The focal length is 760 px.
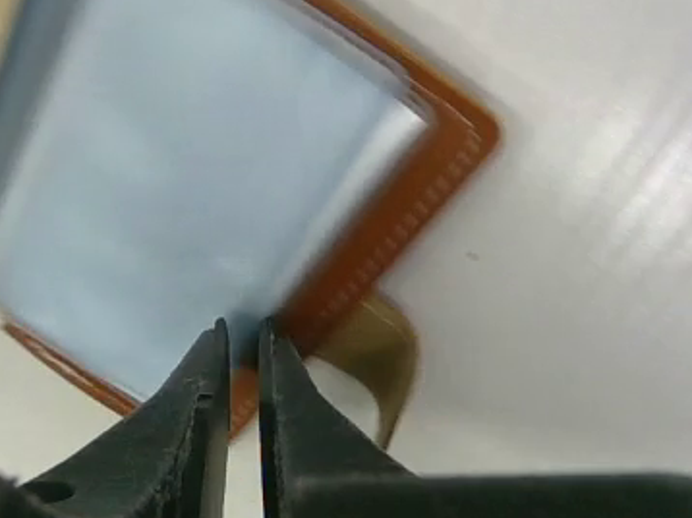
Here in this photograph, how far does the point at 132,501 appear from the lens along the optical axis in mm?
70

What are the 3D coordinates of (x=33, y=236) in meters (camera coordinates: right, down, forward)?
(-0.064, -0.005, 0.151)

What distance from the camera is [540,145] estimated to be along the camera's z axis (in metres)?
0.132

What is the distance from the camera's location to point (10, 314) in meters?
0.163

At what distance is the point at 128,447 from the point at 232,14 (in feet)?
0.233

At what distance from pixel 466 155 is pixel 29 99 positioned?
0.261 ft

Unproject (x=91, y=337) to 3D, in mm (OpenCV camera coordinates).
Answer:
(-55, 17, 161)

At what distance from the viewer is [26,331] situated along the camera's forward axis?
169 mm

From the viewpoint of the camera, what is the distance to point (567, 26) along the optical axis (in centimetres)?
12.2

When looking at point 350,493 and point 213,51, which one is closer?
point 350,493

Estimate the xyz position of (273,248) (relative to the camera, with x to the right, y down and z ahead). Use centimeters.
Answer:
(-1.4, -0.2, 14.0)

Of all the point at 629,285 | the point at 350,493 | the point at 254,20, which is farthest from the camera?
the point at 629,285

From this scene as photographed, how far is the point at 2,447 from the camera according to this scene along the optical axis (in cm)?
19.7

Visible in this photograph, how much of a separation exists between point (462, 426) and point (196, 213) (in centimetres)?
7.3

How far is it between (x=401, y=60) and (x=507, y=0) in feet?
0.062

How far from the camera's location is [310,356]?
15.5 cm

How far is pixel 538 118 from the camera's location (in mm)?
130

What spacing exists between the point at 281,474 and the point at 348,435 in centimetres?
1.5

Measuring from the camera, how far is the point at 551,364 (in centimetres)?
15.3

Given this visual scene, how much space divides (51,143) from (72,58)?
0.018 metres

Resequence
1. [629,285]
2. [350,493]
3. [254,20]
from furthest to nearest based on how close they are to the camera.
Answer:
[629,285], [254,20], [350,493]

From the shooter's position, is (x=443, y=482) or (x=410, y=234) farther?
(x=410, y=234)
